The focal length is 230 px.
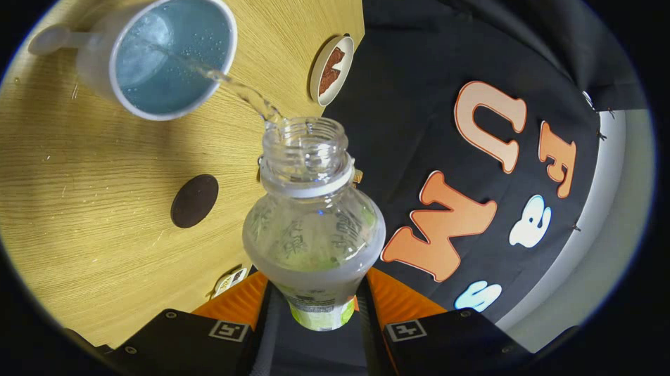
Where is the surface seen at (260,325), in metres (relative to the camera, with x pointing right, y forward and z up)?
(-0.031, 0.081, -0.071)

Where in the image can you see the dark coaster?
[194,200]

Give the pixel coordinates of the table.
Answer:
[96, 218]

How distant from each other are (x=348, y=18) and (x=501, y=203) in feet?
2.599

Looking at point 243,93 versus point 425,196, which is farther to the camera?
point 425,196

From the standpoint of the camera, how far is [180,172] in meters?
0.256

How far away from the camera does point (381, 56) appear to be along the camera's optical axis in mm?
673

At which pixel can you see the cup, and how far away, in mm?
(172, 55), 108 mm

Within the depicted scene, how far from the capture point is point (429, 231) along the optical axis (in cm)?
67.1

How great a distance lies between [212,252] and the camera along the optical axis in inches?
18.37

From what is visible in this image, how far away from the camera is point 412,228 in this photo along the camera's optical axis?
2.223 ft

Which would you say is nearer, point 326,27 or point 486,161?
point 326,27

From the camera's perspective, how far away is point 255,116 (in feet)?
1.166

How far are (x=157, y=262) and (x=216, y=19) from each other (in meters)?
0.394

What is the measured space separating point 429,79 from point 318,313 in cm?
81.1

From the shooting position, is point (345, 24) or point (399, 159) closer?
point (345, 24)

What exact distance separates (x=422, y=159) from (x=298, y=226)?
0.659 meters

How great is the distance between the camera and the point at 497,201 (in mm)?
641

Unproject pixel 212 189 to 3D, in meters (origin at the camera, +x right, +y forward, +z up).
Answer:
(-0.205, 0.349, -0.006)

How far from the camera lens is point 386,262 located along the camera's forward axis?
2.278 feet
